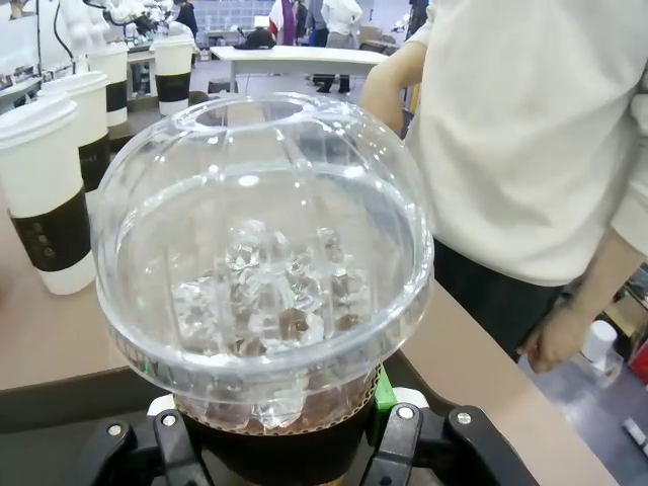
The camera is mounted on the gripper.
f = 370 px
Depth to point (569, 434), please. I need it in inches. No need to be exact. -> 8 in
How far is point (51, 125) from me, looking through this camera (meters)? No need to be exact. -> 0.20 m
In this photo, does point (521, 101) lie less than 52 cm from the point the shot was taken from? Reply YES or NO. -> YES
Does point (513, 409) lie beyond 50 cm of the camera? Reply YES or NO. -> NO
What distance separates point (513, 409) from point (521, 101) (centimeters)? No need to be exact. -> 31 cm
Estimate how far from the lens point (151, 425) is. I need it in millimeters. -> 89 mm
